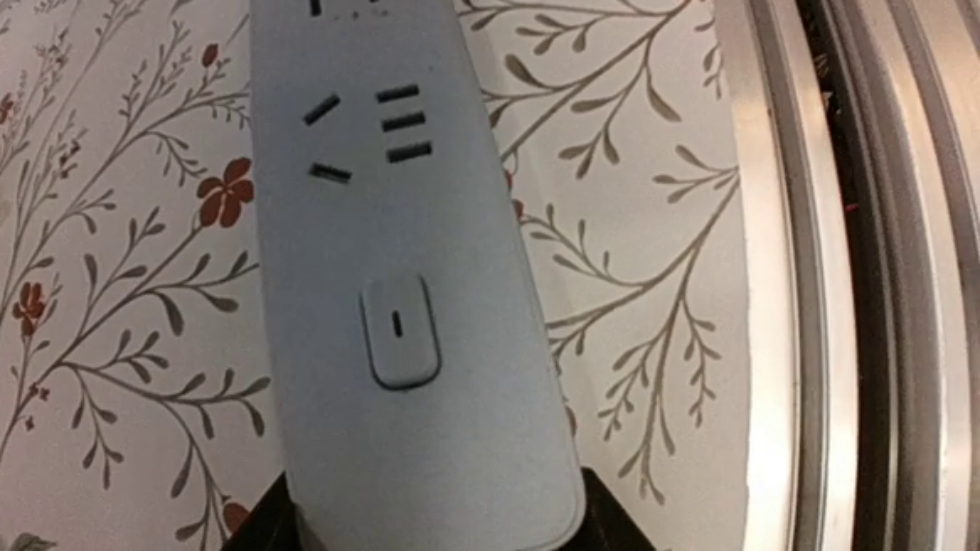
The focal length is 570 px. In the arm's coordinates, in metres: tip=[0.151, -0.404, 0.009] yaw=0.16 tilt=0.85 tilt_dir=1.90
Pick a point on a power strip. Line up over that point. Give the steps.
Power strip: pixel (431, 455)
Where the gripper would land: (438, 501)
Error right in the image ≈ 0.002 m
Error up in the image ≈ 0.009 m
Image right, in the arm's axes = (cos(yaw), sin(yaw)) = (cos(0.16), sin(0.16)) = (0.987, 0.159)
Image up, in the arm's axes = (-sin(yaw), cos(yaw)) = (-0.159, 0.987)
Move = error right * image right + error up * image up = 0.002 * (0.987, 0.159) + 0.009 * (-0.159, 0.987) = (0.001, 0.009) m
Goal = tip + move = (0.151, -0.404) + (0.001, 0.009) = (0.152, -0.395) m
Distance to move = sqrt(0.001^2 + 0.009^2) = 0.009 m
Lined up to begin with (within 0.02 m)? 0.009 < 0.02, so yes
